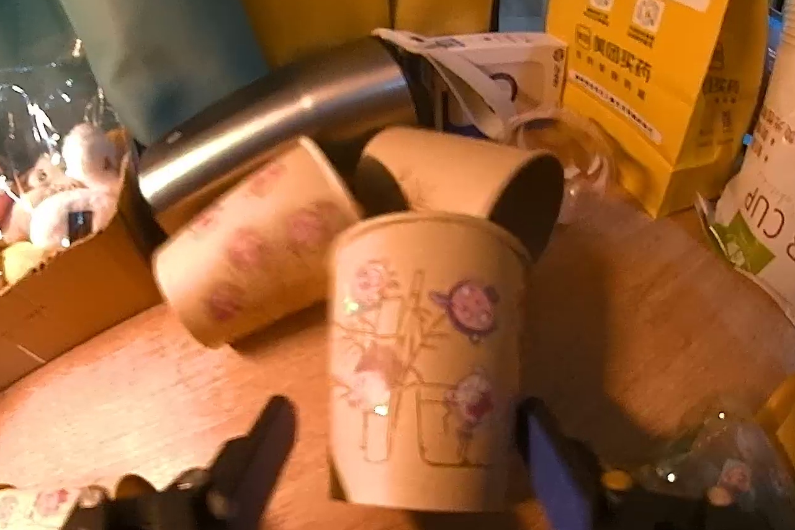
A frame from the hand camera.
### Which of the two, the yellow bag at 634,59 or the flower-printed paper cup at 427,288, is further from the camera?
The yellow bag lies farther out.

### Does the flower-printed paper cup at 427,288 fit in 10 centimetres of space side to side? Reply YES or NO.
YES

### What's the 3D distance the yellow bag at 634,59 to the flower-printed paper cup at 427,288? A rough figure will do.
Around 20 centimetres, point to point.

